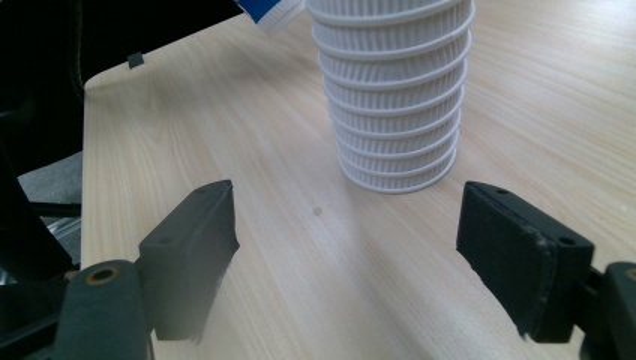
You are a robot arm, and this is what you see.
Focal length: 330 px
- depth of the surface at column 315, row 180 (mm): 223
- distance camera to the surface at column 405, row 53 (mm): 136
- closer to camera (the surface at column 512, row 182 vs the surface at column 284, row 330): surface at column 284, row 330
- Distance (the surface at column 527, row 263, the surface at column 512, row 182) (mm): 137
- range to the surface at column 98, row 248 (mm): 222
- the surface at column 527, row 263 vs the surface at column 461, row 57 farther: surface at column 461, row 57
